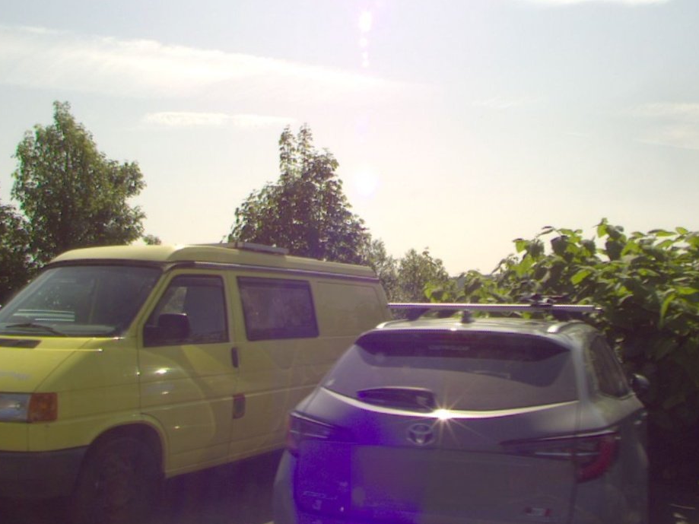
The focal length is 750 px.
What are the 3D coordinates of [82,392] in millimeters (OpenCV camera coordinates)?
(-1664, 786, 4635)

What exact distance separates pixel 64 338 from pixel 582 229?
5.84m

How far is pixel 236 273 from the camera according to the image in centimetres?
614

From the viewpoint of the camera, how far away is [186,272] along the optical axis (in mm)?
5648

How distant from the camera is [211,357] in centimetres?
564

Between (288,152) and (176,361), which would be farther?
(288,152)

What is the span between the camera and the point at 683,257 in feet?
27.9

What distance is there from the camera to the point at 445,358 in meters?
3.50

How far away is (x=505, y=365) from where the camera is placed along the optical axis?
11.0 feet

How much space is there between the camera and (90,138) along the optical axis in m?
27.8

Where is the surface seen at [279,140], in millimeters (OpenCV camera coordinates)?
(-1438, -2384, 15397)

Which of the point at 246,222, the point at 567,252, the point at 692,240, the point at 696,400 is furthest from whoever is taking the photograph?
the point at 246,222

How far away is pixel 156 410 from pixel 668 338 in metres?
4.74

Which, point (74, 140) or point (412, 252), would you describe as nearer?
point (412, 252)

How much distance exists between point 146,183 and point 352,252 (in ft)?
48.7

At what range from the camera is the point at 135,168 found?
1060 inches

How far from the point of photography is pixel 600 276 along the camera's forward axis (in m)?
7.41

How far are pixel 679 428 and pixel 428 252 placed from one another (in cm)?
1225

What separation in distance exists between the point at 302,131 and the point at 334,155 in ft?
2.78

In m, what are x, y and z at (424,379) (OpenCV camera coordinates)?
(0.34, 0.52, 3.36)

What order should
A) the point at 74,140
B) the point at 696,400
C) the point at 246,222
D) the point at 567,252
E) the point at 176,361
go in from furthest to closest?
1. the point at 74,140
2. the point at 246,222
3. the point at 567,252
4. the point at 696,400
5. the point at 176,361

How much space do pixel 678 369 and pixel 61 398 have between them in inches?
207
